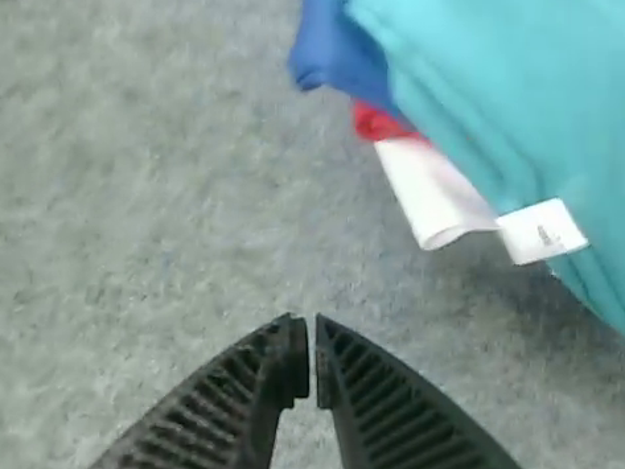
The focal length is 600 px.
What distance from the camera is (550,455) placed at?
0.642 ft

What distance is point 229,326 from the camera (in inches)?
7.67

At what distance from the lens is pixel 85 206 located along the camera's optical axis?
0.648 ft

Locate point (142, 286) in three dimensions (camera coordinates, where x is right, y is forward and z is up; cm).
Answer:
(-5.4, 19.5, -1.7)

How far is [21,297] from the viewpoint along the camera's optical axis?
0.634ft

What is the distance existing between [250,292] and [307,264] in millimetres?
21

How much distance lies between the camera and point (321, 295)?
0.198m

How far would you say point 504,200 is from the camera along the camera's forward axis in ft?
0.479

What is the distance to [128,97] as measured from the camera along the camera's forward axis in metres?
0.203

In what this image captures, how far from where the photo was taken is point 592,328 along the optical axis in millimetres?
202

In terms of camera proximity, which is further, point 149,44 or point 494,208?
point 149,44

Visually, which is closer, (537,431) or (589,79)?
(589,79)

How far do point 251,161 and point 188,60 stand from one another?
0.040 metres

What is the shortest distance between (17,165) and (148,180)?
0.133 ft

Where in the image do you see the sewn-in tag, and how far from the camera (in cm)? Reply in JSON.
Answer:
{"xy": [542, 229], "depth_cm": 14.4}

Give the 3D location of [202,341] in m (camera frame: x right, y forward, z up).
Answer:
(-0.035, 0.194, -0.034)
